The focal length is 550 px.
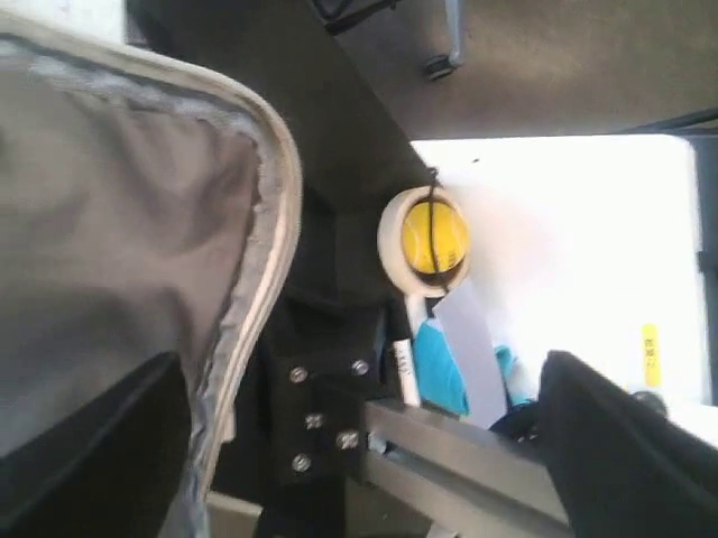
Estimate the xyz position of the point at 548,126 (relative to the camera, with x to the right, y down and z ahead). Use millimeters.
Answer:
(514, -318, 1496)

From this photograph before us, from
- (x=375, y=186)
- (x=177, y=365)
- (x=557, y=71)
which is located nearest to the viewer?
(x=177, y=365)

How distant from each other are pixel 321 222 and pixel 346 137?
0.073 meters

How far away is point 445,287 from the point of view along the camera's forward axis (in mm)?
469

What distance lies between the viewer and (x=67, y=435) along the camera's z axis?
0.084 m

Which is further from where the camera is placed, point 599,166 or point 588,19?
point 588,19

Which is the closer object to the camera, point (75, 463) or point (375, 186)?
point (75, 463)

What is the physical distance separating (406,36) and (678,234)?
3.255 feet

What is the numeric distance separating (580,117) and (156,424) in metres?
1.624

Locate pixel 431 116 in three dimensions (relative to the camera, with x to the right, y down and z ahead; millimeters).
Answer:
(185, -319, 1377)

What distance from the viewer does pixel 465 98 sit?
1413 mm

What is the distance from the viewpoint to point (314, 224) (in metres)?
0.439

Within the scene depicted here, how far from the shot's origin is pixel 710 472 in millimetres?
73

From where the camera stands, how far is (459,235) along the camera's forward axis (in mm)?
470

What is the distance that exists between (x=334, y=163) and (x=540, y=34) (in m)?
1.306

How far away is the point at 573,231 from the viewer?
1.698 feet

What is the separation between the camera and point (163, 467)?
0.343 feet

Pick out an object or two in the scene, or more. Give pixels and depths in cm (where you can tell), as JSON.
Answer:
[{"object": "yellow disc", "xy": [440, 238], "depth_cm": 46.2}, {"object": "duffel bag", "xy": [125, 224]}]
